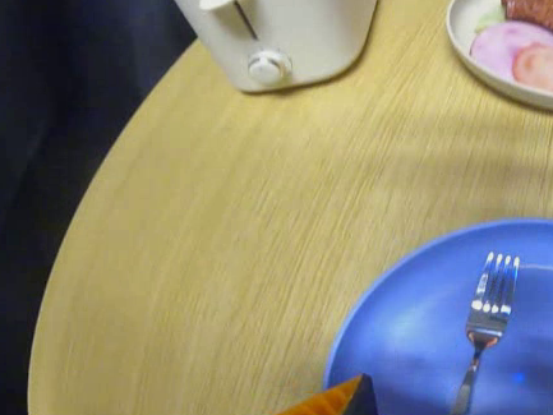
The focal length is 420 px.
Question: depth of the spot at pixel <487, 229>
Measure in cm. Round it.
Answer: Looks like 19 centimeters.

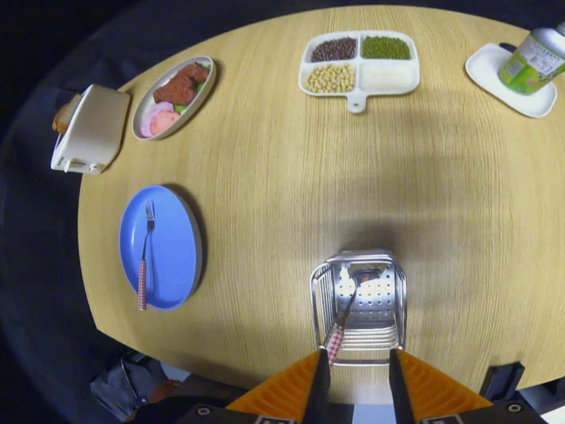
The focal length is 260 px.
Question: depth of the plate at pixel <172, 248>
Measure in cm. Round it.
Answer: Looks like 37 centimeters.

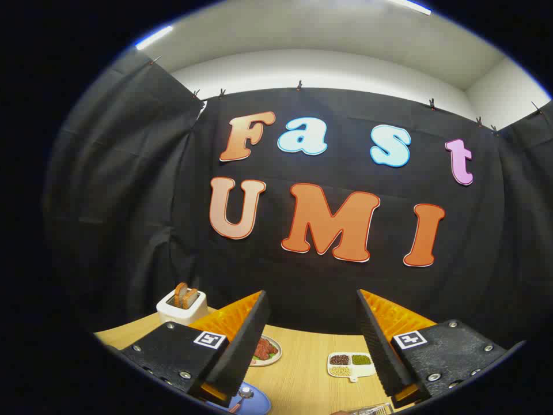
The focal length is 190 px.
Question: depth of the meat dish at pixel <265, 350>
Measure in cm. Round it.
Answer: Looks like 42 centimeters.

